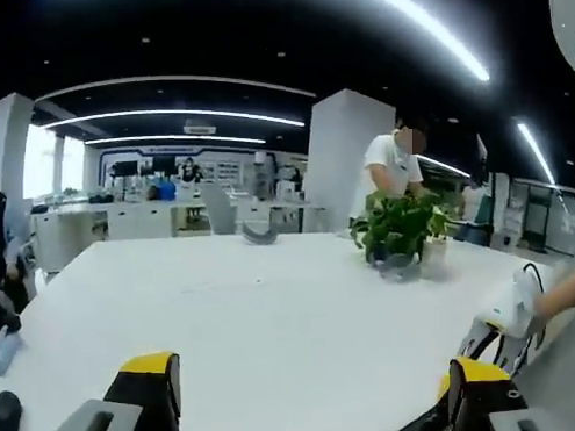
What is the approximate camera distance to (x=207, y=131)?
4699mm

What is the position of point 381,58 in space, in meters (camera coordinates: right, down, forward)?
(1.001, -1.843, 2.254)

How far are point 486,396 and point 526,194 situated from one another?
6486 millimetres

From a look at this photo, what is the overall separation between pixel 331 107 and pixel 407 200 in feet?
9.181

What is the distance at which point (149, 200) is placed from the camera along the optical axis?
9.289 feet

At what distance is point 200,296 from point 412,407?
19.55 inches

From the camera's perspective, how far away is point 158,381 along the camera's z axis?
0.234 ft

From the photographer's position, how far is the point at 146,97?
11.862 ft

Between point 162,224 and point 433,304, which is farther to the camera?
point 162,224

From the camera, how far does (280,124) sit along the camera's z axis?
4977 mm

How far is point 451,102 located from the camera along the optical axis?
8.551 feet

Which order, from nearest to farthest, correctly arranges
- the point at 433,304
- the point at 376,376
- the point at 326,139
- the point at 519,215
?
the point at 376,376, the point at 433,304, the point at 326,139, the point at 519,215

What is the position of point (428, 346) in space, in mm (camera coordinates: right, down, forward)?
(256, 241, 352)

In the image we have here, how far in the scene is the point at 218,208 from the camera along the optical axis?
5.584 feet

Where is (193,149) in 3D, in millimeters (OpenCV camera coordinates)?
(-2037, -1438, 4882)

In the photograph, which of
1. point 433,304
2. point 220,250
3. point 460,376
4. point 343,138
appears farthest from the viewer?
point 343,138

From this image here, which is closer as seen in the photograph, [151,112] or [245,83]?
[245,83]

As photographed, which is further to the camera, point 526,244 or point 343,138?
point 526,244

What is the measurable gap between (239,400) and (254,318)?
217 millimetres

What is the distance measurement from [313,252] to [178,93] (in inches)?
165.98

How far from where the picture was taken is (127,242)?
0.947 meters

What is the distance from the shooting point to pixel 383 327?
436 mm

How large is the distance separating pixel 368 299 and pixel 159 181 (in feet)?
11.063
